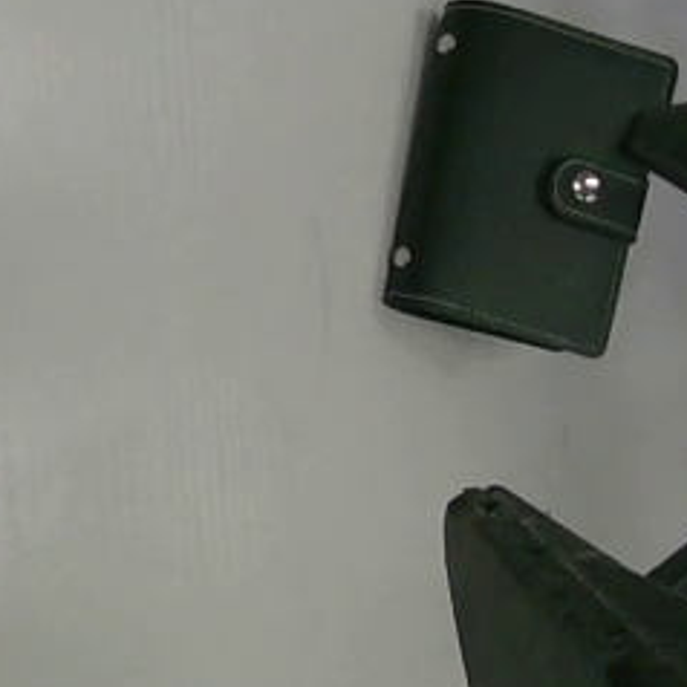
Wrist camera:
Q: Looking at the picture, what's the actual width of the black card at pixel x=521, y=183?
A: about 8.1 cm
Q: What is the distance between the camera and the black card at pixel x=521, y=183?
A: about 36.7 cm
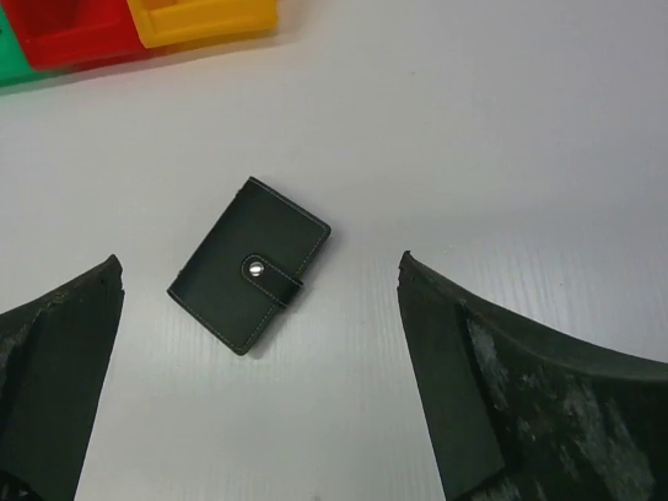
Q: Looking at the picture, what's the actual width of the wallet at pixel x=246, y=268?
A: about 10.2 cm
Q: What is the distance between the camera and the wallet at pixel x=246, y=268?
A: about 32.3 cm
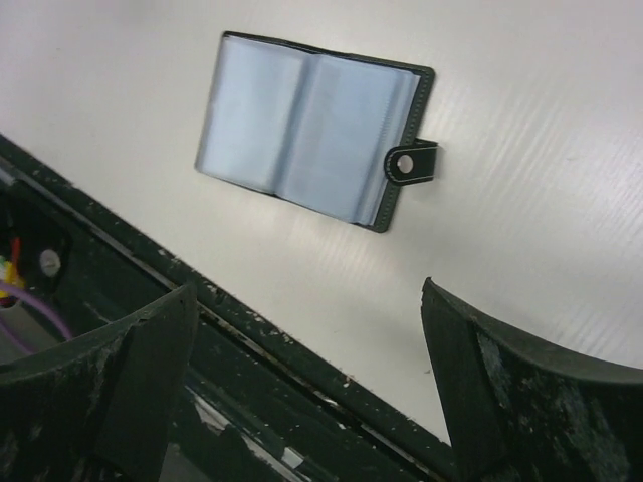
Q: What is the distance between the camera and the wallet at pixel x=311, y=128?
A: about 25.9 cm
